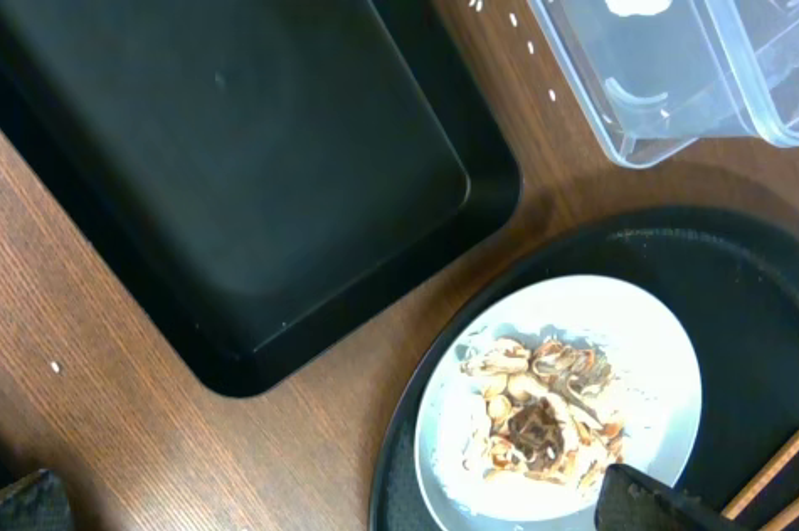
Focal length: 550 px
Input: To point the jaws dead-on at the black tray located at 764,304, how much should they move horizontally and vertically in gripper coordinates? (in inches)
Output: right: 11.1, then down: 3.4
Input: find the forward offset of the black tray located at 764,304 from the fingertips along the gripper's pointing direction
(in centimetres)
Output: 25.1
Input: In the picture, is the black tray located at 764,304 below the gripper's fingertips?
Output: no
